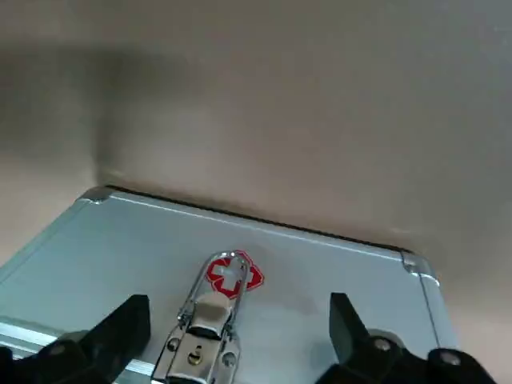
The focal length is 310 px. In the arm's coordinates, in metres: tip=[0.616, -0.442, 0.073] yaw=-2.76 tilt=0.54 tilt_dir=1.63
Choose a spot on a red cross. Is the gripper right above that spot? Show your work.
Red cross: pixel (233, 273)
Going straight down, the gripper lands at: (241, 297)
Gap right in the picture: about -0.008 m
Gap up in the picture: about -0.002 m
Picture right, in the arm's axes = (cos(yaw), sin(yaw)) = (cos(-2.76), sin(-2.76)) = (-0.928, -0.372)
Picture up, in the arm's axes = (-sin(yaw), cos(yaw)) = (0.372, -0.928)
Move = gap right * picture right + gap up * picture up = -0.008 * (-0.928, -0.372) + (-0.002) * (0.372, -0.928) = (0.007, 0.005) m
New position = tip + move = (0.616, -0.442) + (0.007, 0.005) = (0.623, -0.437) m
Length of the move = sqrt(0.007^2 + 0.005^2) = 0.009 m
Lined up (within 0.02 m)? 0.009 < 0.02, so yes
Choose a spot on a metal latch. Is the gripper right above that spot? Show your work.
Metal latch: pixel (204, 333)
Going straight down, the gripper lands at: (241, 297)
Gap right in the picture: about -0.010 m
Gap up in the picture: about 0.004 m
Picture right, in the arm's axes = (cos(yaw), sin(yaw)) = (cos(-2.76), sin(-2.76)) = (-0.928, -0.372)
Picture up, in the arm's axes = (-sin(yaw), cos(yaw)) = (0.372, -0.928)
Move = gap right * picture right + gap up * picture up = -0.010 * (-0.928, -0.372) + 0.004 * (0.372, -0.928) = (0.011, 0.000) m
New position = tip + move = (0.616, -0.442) + (0.011, 0.000) = (0.627, -0.442) m
Length of the move = sqrt(0.011^2 + 0.000^2) = 0.011 m
Lined up (within 0.02 m)? 0.011 < 0.02, so yes
